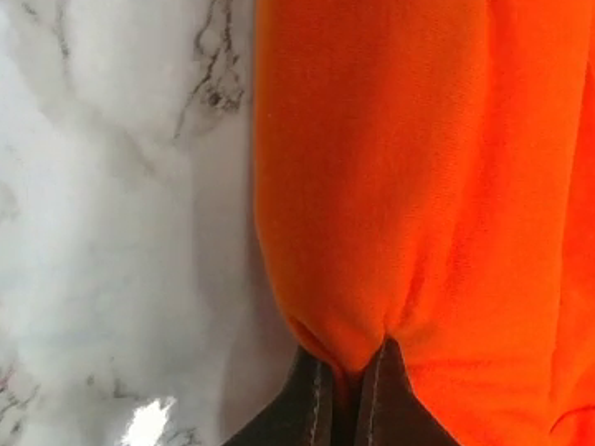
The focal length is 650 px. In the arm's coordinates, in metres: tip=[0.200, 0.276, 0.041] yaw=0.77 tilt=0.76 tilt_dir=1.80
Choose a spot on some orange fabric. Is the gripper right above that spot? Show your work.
Orange fabric: at (483, 38)
Spot straight below the gripper: (312, 319)
Offset right in the image ≈ 0.024 m
Offset up in the image ≈ 0.068 m
Image right, in the arm's axes = (cos(yaw), sin(yaw)) = (cos(0.77), sin(0.77)) = (0.718, 0.696)
Image up, in the arm's axes = (-sin(yaw), cos(yaw)) = (-0.696, 0.718)
Move = offset right × image right + offset up × image up = 0.024 × (0.718, 0.696) + 0.068 × (-0.696, 0.718) = (-0.030, 0.066) m
Target = tip + move = (0.200, 0.276) + (-0.030, 0.066) = (0.170, 0.342) m
Distance to move = √((-0.030)² + 0.066²) = 0.072 m
Lined up (within 0.02 m)? 0.072 ≥ 0.02, so no
